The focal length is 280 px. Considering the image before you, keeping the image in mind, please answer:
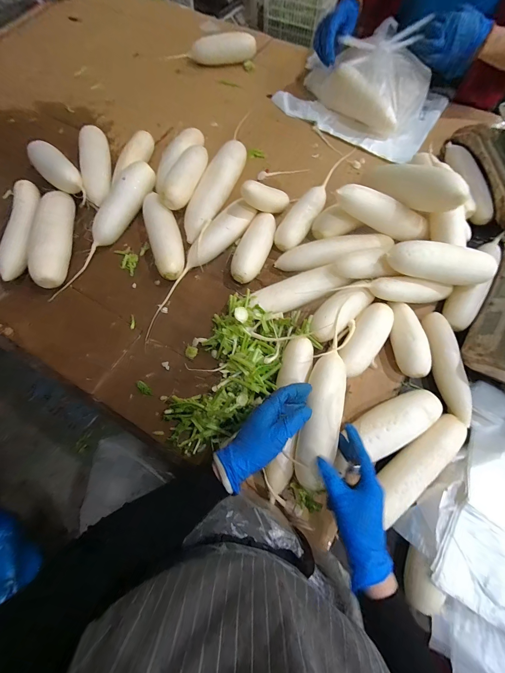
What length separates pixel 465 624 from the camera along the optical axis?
406 millimetres

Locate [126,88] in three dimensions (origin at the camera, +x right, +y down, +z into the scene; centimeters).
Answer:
(-36.8, -72.7, 80.7)

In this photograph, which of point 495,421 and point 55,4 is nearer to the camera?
point 495,421

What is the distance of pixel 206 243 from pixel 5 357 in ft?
5.209

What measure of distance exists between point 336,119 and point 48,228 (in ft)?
2.531

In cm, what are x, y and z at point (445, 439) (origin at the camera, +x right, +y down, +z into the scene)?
(32.1, 17.0, 45.8)

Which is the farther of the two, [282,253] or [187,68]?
[187,68]

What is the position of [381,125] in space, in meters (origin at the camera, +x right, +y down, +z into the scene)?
(0.327, -0.534, 0.700)

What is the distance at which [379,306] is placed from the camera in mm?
536

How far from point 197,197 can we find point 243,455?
1.744ft

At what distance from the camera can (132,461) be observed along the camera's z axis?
547mm

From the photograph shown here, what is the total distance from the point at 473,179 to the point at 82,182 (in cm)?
91.1

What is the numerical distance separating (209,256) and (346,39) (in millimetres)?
657

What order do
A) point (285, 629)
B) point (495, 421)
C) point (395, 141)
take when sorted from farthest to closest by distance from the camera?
1. point (395, 141)
2. point (495, 421)
3. point (285, 629)

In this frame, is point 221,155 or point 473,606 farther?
point 221,155

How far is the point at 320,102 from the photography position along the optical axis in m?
0.773

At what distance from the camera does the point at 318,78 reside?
29.73 inches

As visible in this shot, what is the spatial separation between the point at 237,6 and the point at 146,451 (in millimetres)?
2756

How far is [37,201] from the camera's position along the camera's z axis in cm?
62.2

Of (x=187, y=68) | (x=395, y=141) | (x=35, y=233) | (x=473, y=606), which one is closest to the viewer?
(x=473, y=606)

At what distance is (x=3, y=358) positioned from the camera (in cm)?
151.0

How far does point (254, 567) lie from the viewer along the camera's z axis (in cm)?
27.1

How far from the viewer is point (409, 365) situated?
0.511 meters
